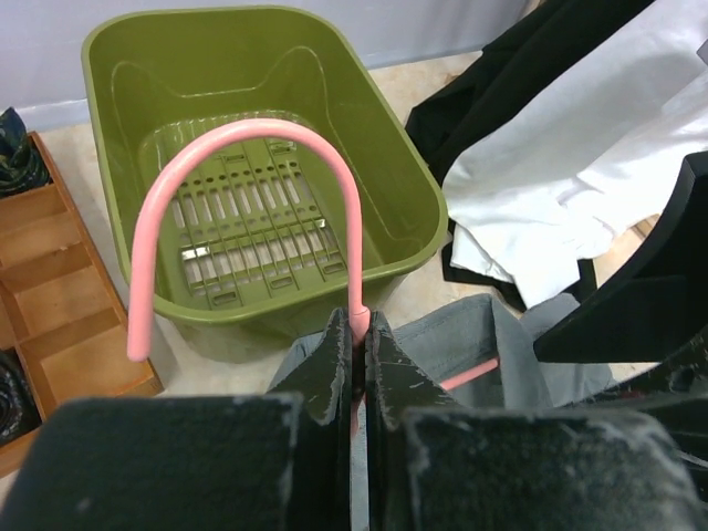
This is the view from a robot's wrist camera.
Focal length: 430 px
Prompt: the depth at the point at [387, 356]?
1) 2.3 inches 2) 4.0 inches
Response: 2

Prompt: What's the depth of the point at [326, 23] in this frame?
1) 33.7 inches 2) 20.3 inches
Response: 2

Prompt: Depth estimate for the point at [408, 210], please.
1) 17.7 inches 2) 8.4 inches 3) 37.2 inches 4) 78.1 inches
Response: 1

Prompt: Along the viewing direction, how far away is the point at [539, 226]?
1) 5.0 inches 2) 10.6 inches 3) 22.4 inches 4) 2.4 inches
Response: 3

Prompt: Hey, which is nearer the camera, the point at [653, 246] or the point at [82, 260]?
1) the point at [82, 260] 2) the point at [653, 246]
Response: 2

